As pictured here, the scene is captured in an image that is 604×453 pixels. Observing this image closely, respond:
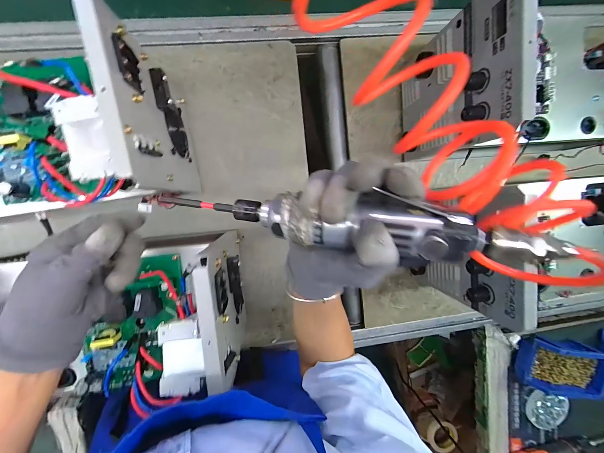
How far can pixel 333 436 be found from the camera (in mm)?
258

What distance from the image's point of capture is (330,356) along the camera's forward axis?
0.334 meters

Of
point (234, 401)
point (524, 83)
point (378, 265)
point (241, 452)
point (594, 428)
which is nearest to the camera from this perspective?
point (378, 265)

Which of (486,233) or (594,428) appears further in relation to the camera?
(594,428)

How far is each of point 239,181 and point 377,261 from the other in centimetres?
41.9

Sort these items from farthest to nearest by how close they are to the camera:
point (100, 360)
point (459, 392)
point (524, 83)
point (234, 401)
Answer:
point (459, 392)
point (100, 360)
point (524, 83)
point (234, 401)

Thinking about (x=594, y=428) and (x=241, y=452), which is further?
(x=594, y=428)

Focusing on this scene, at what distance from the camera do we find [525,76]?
300 millimetres

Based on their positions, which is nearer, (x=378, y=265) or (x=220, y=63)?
(x=378, y=265)

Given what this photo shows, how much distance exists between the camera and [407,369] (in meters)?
1.056

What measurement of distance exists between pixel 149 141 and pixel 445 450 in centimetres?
134.5

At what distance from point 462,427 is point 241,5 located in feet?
4.588

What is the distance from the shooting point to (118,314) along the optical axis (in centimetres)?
33.5

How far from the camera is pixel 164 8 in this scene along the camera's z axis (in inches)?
19.27

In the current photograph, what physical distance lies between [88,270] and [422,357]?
3.651 ft

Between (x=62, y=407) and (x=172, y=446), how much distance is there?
1.536 ft

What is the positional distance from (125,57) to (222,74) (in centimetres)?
26.6

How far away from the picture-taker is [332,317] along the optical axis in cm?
31.2

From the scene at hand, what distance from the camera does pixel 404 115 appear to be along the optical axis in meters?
0.545

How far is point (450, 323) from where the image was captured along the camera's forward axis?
0.603m

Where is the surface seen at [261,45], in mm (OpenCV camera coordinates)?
(-76, -342, 522)

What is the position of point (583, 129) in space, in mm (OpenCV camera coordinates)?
(433, -149, 424)

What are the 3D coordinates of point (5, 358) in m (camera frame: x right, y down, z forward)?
(-0.223, 0.099, 0.207)
